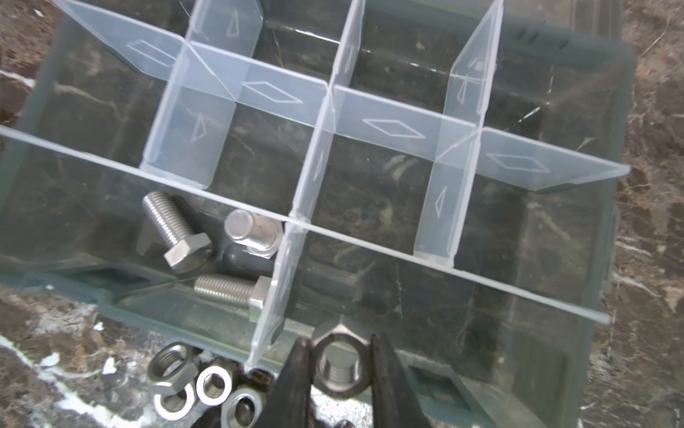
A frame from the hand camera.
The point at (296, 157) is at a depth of 6.6 inches.
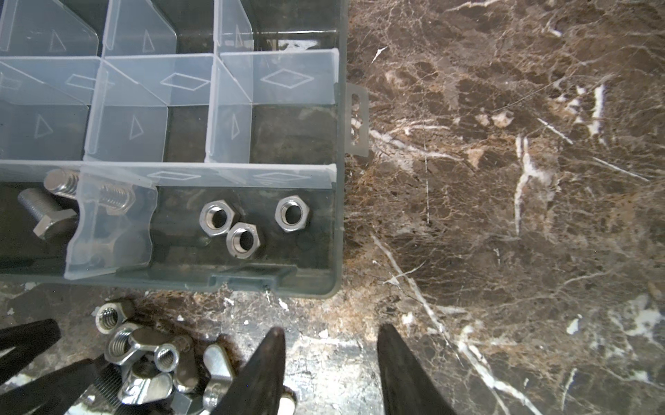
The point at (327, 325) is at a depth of 6.8 inches.
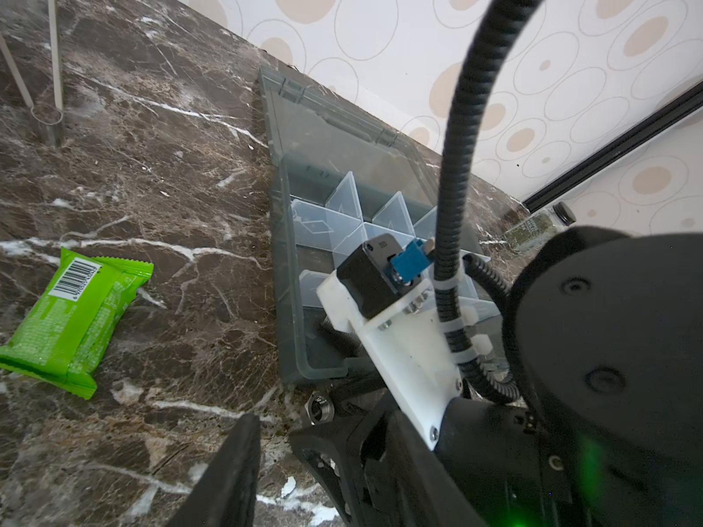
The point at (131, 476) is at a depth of 6.0 inches.
